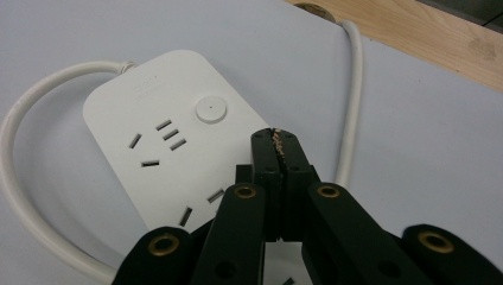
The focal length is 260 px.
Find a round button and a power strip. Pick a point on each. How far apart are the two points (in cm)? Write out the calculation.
Round button: at (211, 109), depth ≈ 12.0 cm
Power strip: at (172, 147), depth ≈ 11.3 cm
Difference across the image ≈ 2.4 cm
Depth difference = 12.0 - 11.3 = 0.7 cm
Distance = sqrt(difference across the image^2 + depth difference^2) = sqrt(2.4^2 + 0.7^2) = 2.5 cm
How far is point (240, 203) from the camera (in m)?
0.067
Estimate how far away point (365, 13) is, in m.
0.239
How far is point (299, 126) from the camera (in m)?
0.160
